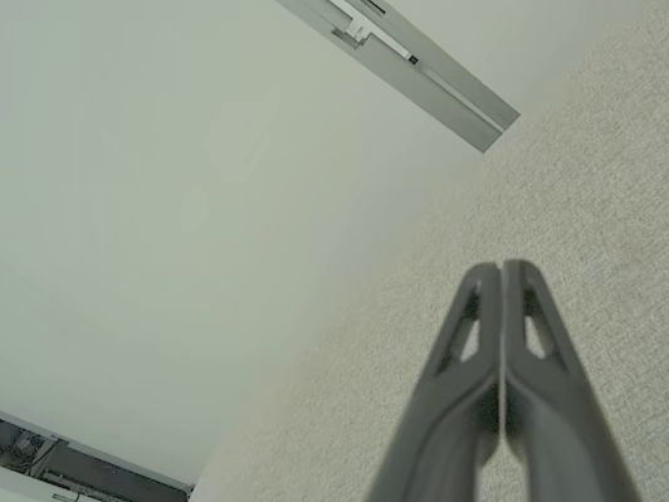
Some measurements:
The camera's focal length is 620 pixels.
The spot at pixel [408, 284] has a depth from the camera of 47.2 cm.
In this image, the depth of the spot at pixel [454, 495] is roughly 6.6 cm.
The depth of the spot at pixel [101, 408] is 129.8 cm.
The z-distance from the camera to the spot at pixel [475, 110] is 80.4 cm.
Measured point to point, the spot at pixel [101, 408] and the spot at pixel [408, 284] are 99.1 cm apart.
From the lens, the spot at pixel [45, 316] is about 116.1 cm away.
Between the spot at pixel [89, 329] and the spot at pixel [460, 87], the one that lies farther from the camera is the spot at pixel [89, 329].
As the crow flies, the spot at pixel [45, 316] to the spot at pixel [454, 495] is 119.7 cm.
